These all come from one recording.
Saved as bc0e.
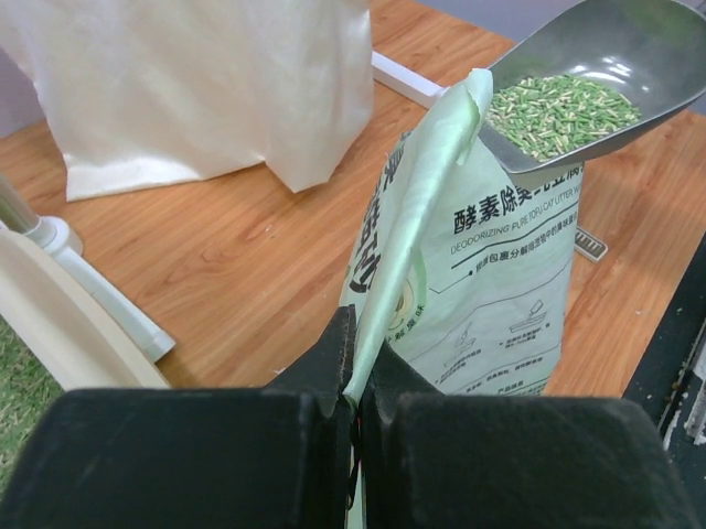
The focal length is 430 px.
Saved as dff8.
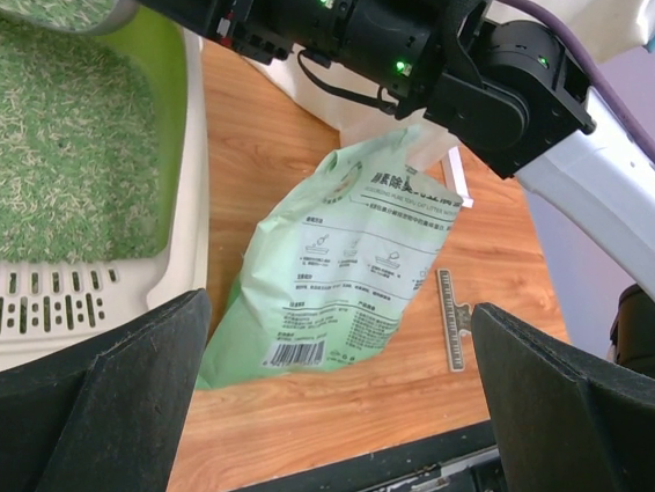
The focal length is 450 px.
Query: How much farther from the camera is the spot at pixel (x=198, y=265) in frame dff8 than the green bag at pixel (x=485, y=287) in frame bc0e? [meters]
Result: 0.164m
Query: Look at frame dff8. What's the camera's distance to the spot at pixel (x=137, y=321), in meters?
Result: 0.116m
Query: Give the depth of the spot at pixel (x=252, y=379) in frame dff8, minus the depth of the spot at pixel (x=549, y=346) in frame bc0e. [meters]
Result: 0.203m
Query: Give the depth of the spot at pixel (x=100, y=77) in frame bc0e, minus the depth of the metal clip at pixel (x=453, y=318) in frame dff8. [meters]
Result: -0.235m
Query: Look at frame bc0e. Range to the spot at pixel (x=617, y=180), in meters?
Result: 0.501m
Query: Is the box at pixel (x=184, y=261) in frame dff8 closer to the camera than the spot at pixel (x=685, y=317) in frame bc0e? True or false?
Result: True
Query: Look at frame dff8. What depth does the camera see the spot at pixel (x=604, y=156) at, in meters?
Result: 0.249m
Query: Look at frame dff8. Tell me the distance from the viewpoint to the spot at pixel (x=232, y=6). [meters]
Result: 0.282m
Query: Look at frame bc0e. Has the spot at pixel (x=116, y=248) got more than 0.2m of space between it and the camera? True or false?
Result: True
